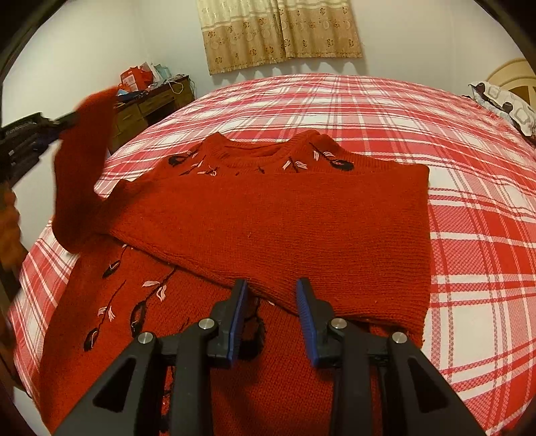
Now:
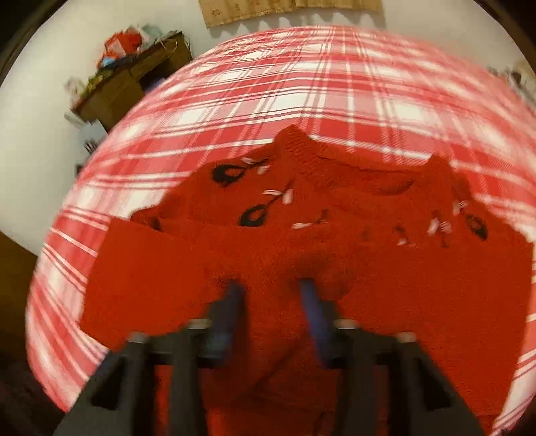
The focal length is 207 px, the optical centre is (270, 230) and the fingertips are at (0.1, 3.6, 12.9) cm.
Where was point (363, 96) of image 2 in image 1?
[284, 116]
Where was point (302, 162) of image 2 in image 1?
[212, 147]
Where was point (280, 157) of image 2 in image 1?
[203, 147]
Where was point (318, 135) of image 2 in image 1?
[235, 138]
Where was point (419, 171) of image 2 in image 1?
[287, 141]
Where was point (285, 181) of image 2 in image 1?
[202, 158]
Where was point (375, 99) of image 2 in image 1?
[291, 116]
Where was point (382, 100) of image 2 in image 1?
[296, 116]
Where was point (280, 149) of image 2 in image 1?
[204, 144]
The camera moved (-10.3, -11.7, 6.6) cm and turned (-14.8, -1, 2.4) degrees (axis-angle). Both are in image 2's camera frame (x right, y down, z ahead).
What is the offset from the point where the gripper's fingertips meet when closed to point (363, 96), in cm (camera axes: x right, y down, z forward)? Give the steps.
In image 1: (284, 116)
Lens distortion: too large to triangulate
Depth: about 21.0 cm
Right of the camera: about 12.3 cm
Down from the camera: about -17.7 cm
Offset = (right, down, depth) - fingertips = (12.3, -17.7, 21.0) - (0.1, 3.6, 12.9) = (12.2, -21.3, 8.1) cm
Between the fingers? no
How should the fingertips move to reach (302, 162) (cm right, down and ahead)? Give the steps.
In image 1: (212, 147)
Lens distortion: too large to triangulate
Depth: about 15.6 cm
Right of the camera: about 2.6 cm
Down from the camera: about -5.4 cm
Offset = (right, down, depth) - fingertips = (2.6, -5.4, 15.6) - (0.1, 3.6, 12.9) = (2.5, -9.0, 2.7) cm
Between the fingers? no
